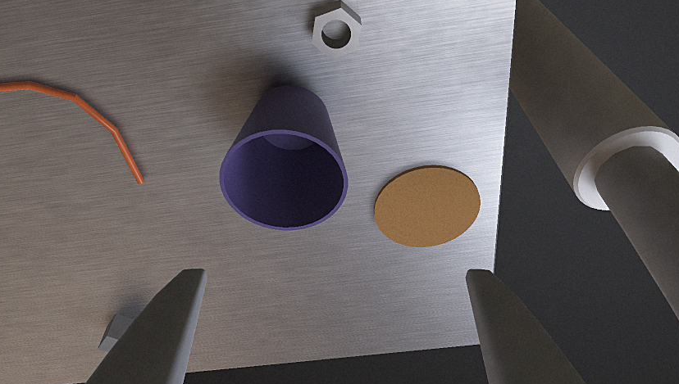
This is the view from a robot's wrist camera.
The camera depth at the block at 114,332 is 540 mm.
Seen from the camera, the coaster at 426,205 lies at a depth of 455 mm.
The estimated distance from the cup at 285,163 to the coaster at 426,205 is 142 mm.
distance from the nut at 340,43 to the block at 114,332 is roughly 410 mm
The direct distance between point 353,283 and point 412,92 works out to 235 mm.
The distance between the lens and the nut at 340,43 is 348 mm.
